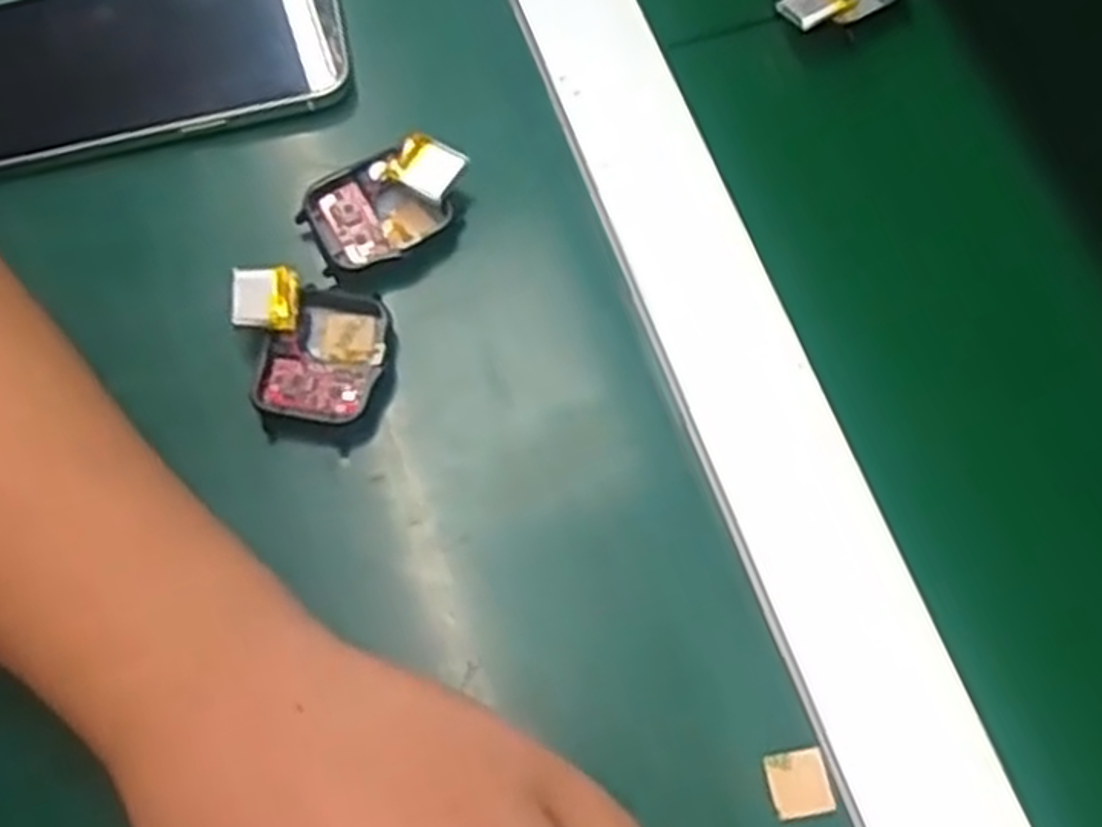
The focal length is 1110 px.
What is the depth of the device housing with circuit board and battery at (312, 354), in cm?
33.7
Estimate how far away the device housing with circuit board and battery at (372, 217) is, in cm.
35.7
